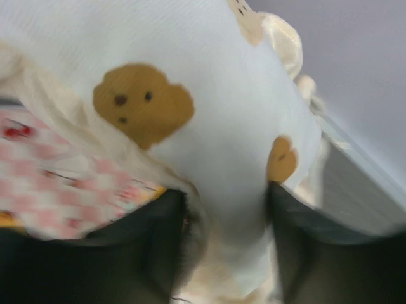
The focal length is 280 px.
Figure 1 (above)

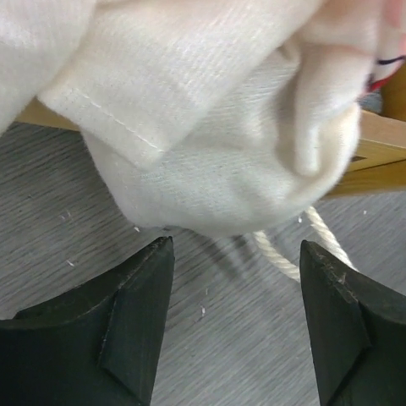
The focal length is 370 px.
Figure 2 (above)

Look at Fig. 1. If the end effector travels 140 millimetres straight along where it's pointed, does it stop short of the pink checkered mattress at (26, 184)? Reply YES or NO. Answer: NO.
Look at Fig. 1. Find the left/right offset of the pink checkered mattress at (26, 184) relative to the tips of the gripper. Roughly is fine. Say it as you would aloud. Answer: Left by one hundred eighty-eight millimetres.
